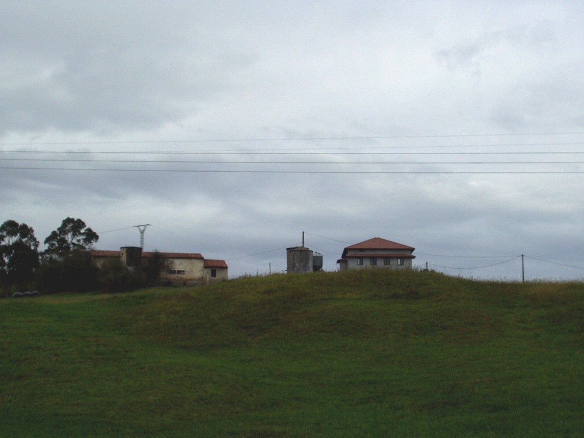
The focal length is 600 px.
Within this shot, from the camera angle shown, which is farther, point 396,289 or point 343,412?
point 396,289

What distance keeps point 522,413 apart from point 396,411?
3.09 m

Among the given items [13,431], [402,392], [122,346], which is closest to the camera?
[13,431]

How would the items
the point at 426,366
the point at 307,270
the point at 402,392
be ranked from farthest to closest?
the point at 307,270 > the point at 426,366 > the point at 402,392

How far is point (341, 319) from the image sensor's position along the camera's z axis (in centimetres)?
3086

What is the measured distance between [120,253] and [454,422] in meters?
62.4

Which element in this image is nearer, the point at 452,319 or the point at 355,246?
the point at 452,319

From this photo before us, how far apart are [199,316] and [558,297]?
2039 cm

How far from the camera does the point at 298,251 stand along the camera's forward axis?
4762cm

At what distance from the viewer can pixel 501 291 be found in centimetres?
3672

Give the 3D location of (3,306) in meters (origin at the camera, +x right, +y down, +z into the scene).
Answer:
(-17.67, 5.39, 36.56)

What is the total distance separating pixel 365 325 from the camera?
97.3ft

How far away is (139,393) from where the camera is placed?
1811 cm

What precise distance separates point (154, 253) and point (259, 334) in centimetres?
3858

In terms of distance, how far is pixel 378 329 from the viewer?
29.0 m

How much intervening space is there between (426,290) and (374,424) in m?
23.1

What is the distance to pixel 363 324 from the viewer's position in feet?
97.7

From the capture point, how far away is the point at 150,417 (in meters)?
15.6

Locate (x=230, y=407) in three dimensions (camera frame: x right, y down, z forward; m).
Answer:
(-1.72, 5.30, 16.78)

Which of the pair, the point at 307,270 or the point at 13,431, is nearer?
the point at 13,431

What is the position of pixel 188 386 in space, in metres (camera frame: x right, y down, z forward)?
(-3.26, 5.29, 18.84)

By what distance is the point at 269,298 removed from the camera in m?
36.3

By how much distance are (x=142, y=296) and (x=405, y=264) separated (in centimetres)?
3578
